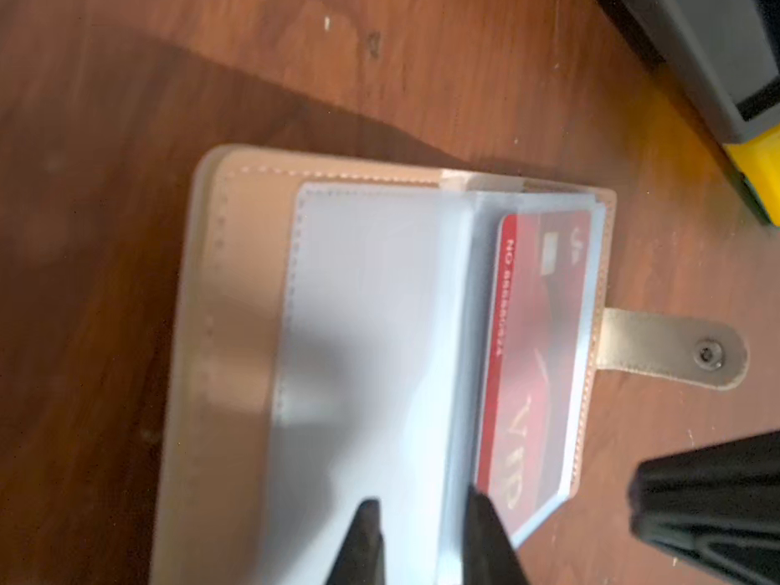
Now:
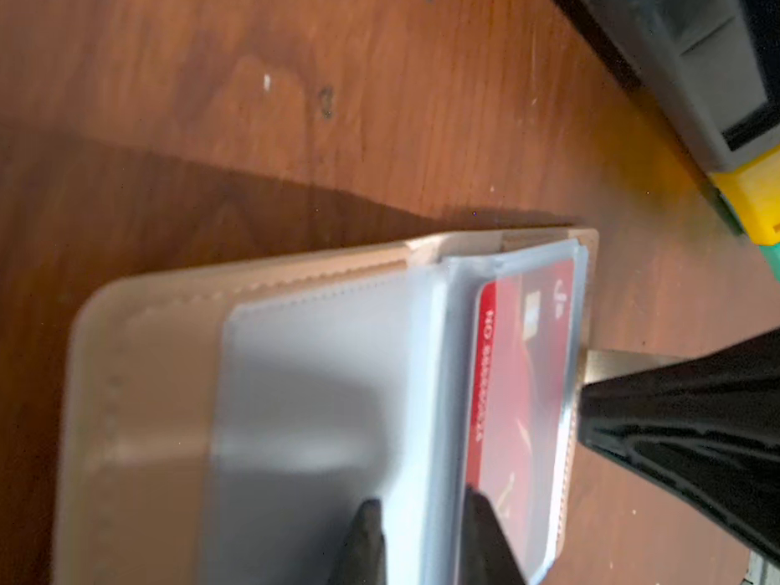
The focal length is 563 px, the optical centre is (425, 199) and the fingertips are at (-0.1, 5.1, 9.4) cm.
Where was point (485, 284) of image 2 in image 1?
[507, 216]
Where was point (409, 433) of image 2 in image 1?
[437, 334]
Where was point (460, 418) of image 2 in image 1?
[483, 334]
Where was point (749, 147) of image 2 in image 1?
[762, 118]
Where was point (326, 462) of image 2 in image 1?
[368, 342]
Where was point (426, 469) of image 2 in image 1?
[452, 374]
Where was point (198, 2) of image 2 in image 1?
out of view
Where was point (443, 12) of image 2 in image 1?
out of view
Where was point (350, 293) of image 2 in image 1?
[391, 196]
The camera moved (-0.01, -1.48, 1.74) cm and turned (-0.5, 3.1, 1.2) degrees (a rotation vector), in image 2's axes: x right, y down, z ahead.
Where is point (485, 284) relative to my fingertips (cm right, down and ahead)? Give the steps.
Match in image 1: (507, 216)
Lens distortion: small
Without the rotation = (507, 216) rotated by (0.5, -3.1, -1.2) degrees = (476, 210)
Parallax in y = 210 - 284 = -74 px
Pixels from centre = 210 - 199 = 11 px
Depth = (focal length * move down - pixels from centre * move ahead) / parallax = (563 * (-1.48) - 11 * 1.74) / (-74) = (-833.24 - 19.14) / (-74) = -852.38 / (-74) = 11.5 cm
Right of the camera = (x - centre x) * depth / focal length = (485 - 425) * 11.5 / 563 = 1.2 cm
Down from the camera = (y - centre y) * depth / focal length = (284 - 199) * 11.5 / 563 = 1.7 cm
Offset = (right, down, depth) - fingertips = (1.2, 1.7, 11.5) - (-0.1, 5.1, 9.4) = (1.3, -3.4, 2.1) cm
Between the fingers? no
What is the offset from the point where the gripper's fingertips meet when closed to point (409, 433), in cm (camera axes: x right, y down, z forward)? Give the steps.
Match in image 1: (437, 334)
Lens distortion: small
Without the rotation = (437, 334) rotated by (0.5, -3.1, -1.2) degrees = (409, 329)
Parallax in y = 329 - 433 = -104 px
Pixels from centre = 329 - 199 = 130 px
Depth = (focal length * move down - pixels from centre * move ahead) / parallax = (563 * (-1.48) - 130 * 1.74) / (-104) = (-833.24 - 226.2) / (-104) = -1059.44 / (-104) = 10.2 cm
Right of the camera ≈ -0.3 cm
Down from the camera ≈ 3.9 cm
Offset = (right, down, depth) - fingertips = (-0.3, 3.9, 10.2) - (-0.1, 5.1, 9.4) = (-0.2, -1.2, 0.8) cm
Between the fingers? maybe
